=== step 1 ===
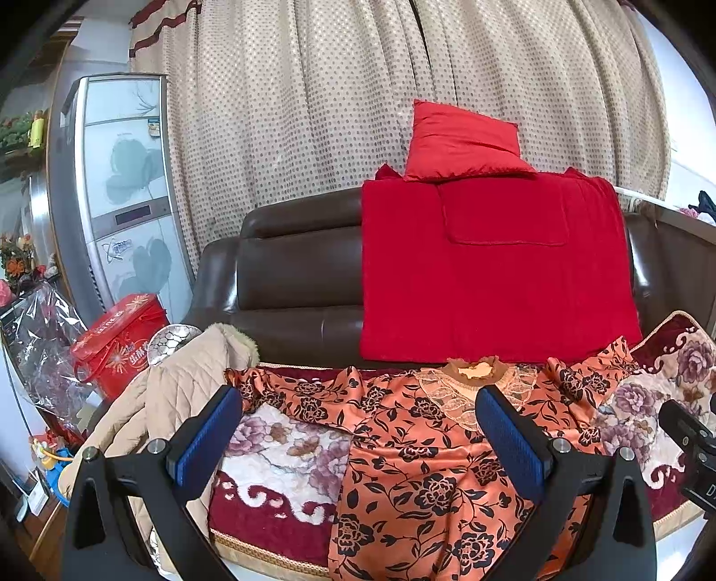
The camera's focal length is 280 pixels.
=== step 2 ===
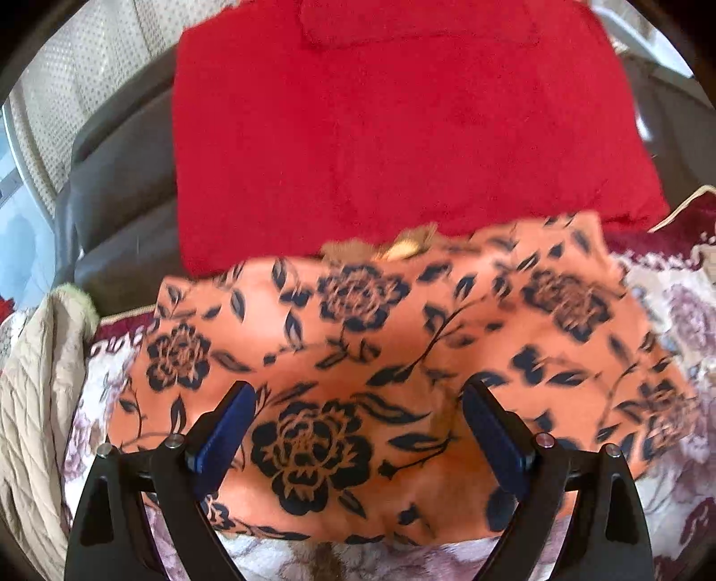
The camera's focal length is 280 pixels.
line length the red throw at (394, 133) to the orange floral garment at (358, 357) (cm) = 27.6
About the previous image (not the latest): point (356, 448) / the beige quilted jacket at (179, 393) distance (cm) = 34.8
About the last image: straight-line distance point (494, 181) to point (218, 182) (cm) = 36.8
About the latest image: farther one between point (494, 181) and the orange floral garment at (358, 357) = point (494, 181)
